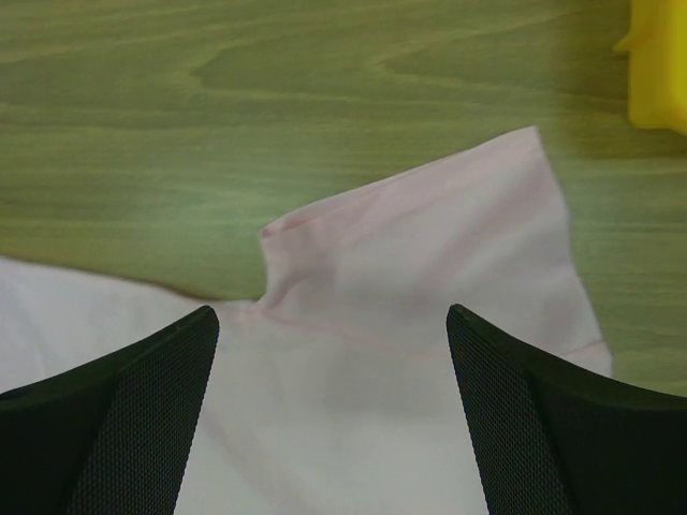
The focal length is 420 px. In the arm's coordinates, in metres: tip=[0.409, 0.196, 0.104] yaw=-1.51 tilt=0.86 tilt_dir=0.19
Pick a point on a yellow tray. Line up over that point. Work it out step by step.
Yellow tray: at (655, 42)
Going straight down, the gripper lands at: (358, 291)
Error right in the image ~ 0.125 m
Error up in the image ~ 0.103 m
Image right, in the arm's axes = (cos(yaw), sin(yaw)) = (cos(-1.51), sin(-1.51)) = (0.061, -0.998)
Image up, in the arm's axes = (-sin(yaw), cos(yaw)) = (0.998, 0.061)
Move = error right * image right + error up * image up = 0.125 * (0.061, -0.998) + 0.103 * (0.998, 0.061) = (0.110, -0.118) m
Goal = tip + move = (0.409, 0.196) + (0.110, -0.118) = (0.519, 0.078) m
Distance to move = sqrt(0.110**2 + (-0.118)**2) = 0.161 m
Already lined up (within 0.02 m)? 0.161 >= 0.02, so no
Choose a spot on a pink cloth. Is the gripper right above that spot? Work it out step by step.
Pink cloth: at (333, 415)
Going straight down, the gripper lands at: (358, 291)
Error right in the image ~ -0.016 m
Error up in the image ~ -0.072 m
Image right, in the arm's axes = (cos(yaw), sin(yaw)) = (cos(-1.51), sin(-1.51)) = (0.061, -0.998)
Image up, in the arm's axes = (-sin(yaw), cos(yaw)) = (0.998, 0.061)
Move = error right * image right + error up * image up = -0.016 * (0.061, -0.998) + (-0.072) * (0.998, 0.061) = (-0.073, 0.012) m
Goal = tip + move = (0.409, 0.196) + (-0.073, 0.012) = (0.336, 0.208) m
Distance to move = sqrt((-0.073)**2 + 0.012**2) = 0.074 m
Lined up (within 0.02 m)? 0.074 >= 0.02, so no
